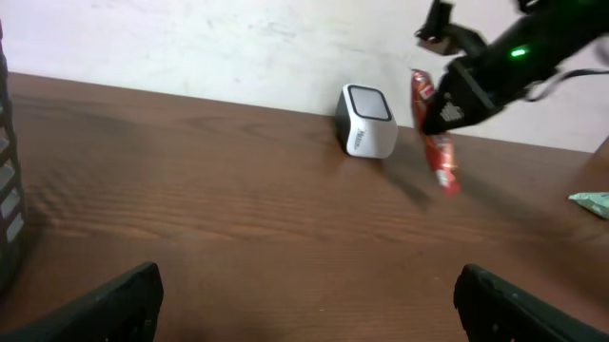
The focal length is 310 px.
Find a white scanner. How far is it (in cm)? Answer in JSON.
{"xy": [366, 133], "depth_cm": 48.9}
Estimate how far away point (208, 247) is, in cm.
29.7
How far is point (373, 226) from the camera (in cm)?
38.3
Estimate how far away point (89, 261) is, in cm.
25.6
